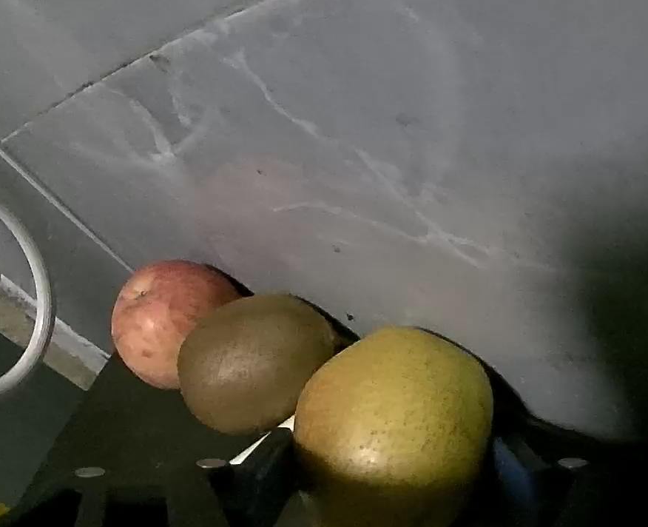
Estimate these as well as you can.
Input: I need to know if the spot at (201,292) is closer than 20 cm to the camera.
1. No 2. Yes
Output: 1.
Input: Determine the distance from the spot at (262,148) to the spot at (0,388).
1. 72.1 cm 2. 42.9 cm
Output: 2.
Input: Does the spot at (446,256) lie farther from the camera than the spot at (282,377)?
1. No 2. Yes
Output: 1.
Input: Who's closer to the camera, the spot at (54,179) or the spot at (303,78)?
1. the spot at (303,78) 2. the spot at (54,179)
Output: 1.
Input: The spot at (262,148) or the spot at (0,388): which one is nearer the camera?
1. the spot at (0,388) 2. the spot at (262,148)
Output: 2.
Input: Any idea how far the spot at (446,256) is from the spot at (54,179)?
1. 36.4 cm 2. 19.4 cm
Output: 1.
